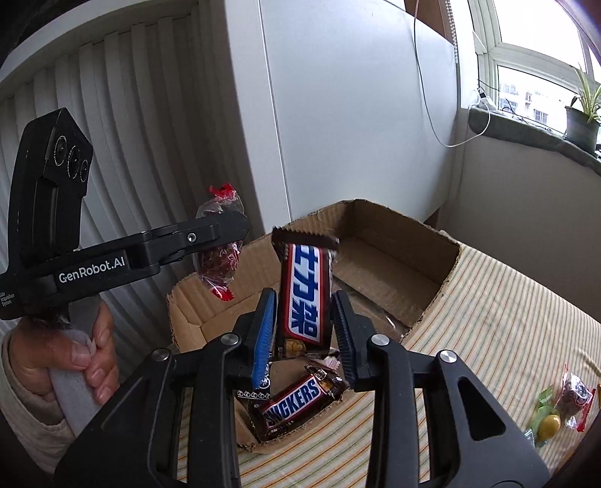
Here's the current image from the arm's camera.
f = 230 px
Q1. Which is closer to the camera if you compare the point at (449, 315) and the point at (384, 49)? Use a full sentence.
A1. Looking at the point at (449, 315) and the point at (384, 49), the camera sits closer to the point at (449, 315).

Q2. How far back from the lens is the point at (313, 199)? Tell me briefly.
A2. The depth of the point at (313, 199) is 0.284 m.

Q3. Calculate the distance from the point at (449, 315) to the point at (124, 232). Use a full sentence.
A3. Measured point to point, the point at (449, 315) and the point at (124, 232) are 0.429 m apart.

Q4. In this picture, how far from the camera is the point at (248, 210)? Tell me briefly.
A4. The point at (248, 210) sits 0.251 m from the camera.

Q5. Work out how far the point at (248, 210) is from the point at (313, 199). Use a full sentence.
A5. The real-world distance between the point at (248, 210) and the point at (313, 199) is approximately 0.083 m.

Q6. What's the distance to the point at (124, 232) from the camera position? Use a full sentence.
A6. The range from the camera to the point at (124, 232) is 0.264 m.

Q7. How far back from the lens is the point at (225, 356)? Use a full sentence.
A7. The camera is separated from the point at (225, 356) by 0.067 m.

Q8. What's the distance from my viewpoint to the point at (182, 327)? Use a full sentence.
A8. The image puts the point at (182, 327) at a depth of 0.174 m.

